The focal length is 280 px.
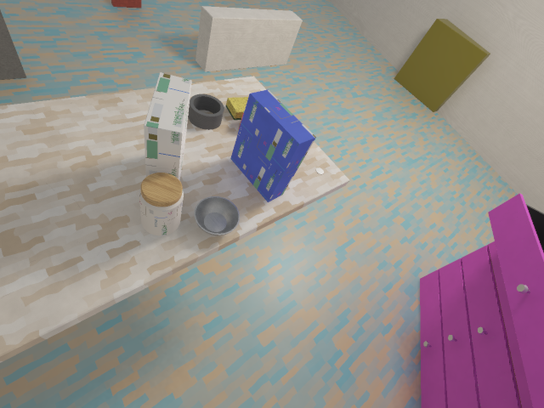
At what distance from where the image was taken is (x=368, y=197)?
1868mm

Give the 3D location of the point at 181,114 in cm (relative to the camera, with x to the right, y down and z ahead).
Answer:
(-15.7, -15.5, 48.9)

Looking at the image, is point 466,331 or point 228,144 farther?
point 466,331

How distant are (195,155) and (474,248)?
2.02 m

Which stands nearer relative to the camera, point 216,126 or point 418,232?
point 216,126

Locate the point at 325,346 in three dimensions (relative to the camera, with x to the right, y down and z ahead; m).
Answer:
(0.233, 0.616, 1.219)

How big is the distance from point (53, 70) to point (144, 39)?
28.33 inches

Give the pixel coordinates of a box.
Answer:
(167, 125)

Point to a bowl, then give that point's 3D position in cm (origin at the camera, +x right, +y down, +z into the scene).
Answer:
(217, 215), at (-12.6, 2.6, 64.8)

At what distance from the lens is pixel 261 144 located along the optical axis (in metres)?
0.65

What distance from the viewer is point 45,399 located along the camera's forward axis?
2.814 ft

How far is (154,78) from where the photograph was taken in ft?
6.12

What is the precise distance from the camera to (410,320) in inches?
56.18

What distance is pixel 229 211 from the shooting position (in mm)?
650

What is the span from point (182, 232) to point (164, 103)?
26.1 centimetres

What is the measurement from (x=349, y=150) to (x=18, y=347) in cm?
204.0

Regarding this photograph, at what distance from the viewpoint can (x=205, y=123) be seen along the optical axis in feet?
2.58

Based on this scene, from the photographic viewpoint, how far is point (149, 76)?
6.098ft

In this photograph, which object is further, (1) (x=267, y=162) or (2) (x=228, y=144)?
(2) (x=228, y=144)
